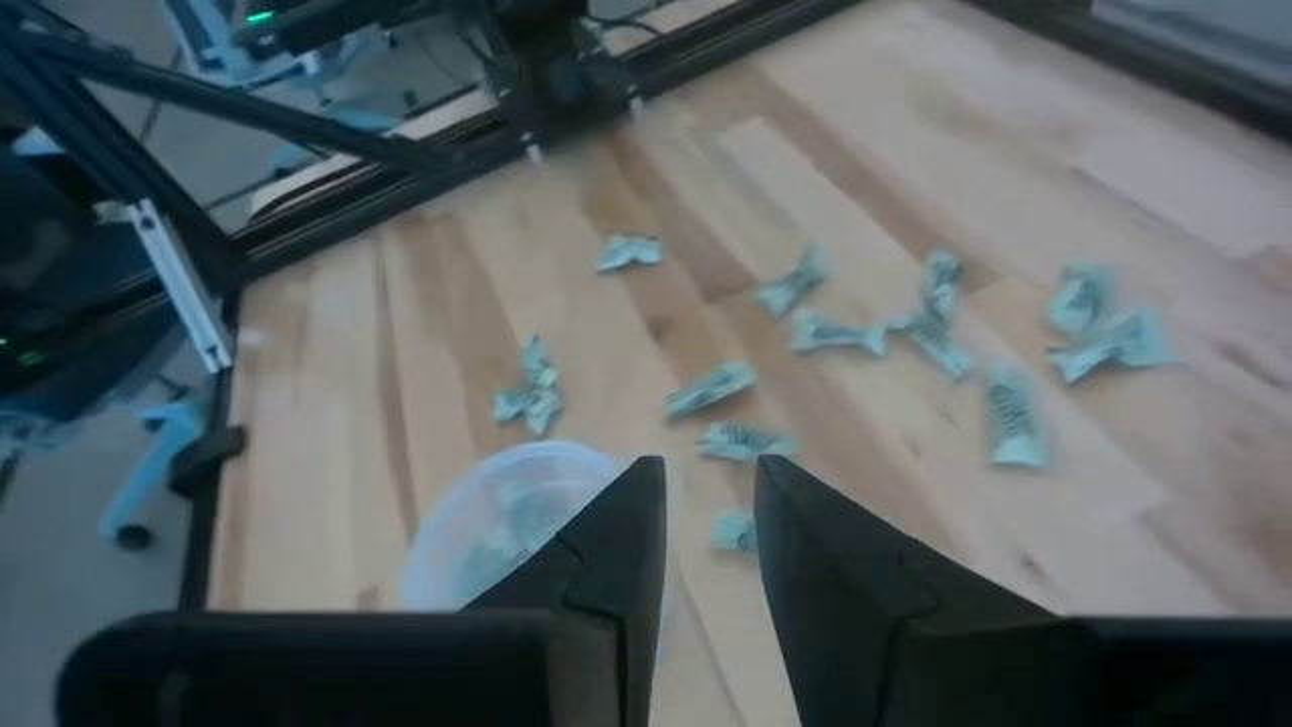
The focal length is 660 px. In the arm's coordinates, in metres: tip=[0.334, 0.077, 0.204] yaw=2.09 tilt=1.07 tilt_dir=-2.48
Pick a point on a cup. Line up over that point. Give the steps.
Cup: pixel (501, 530)
Where the gripper would land: below the image
Gap right in the image ≈ -0.125 m
Gap up in the image ≈ 0.085 m
Image right, in the arm's axes = (cos(yaw), sin(yaw)) = (cos(2.09), sin(2.09)) = (-0.496, 0.868)
Image up, in the arm's axes = (-sin(yaw), cos(yaw)) = (-0.868, -0.496)
Move = gap right × image right + gap up × image up = -0.125 × (-0.496, 0.868) + 0.085 × (-0.868, -0.496) = (-0.012, -0.151) m
New position = tip + move = (0.334, 0.077) + (-0.012, -0.151) = (0.322, -0.074) m
Length of the move = √((-0.012)² + (-0.151)²) = 0.151 m
Lined up before moving (within 0.02 m)? 0.151 ≥ 0.02, so no
